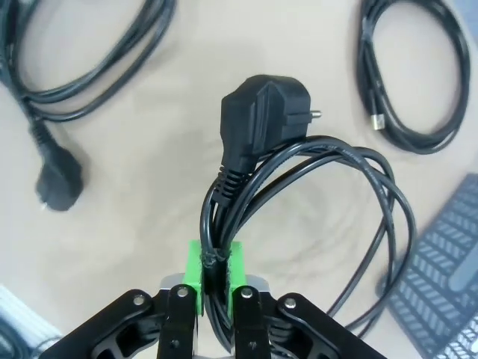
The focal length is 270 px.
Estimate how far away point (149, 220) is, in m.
0.212
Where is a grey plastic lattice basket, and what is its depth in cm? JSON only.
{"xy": [434, 303], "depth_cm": 19.2}
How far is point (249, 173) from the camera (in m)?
0.120
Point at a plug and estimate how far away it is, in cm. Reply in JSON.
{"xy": [266, 115], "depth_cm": 10.9}
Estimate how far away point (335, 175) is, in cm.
22.3
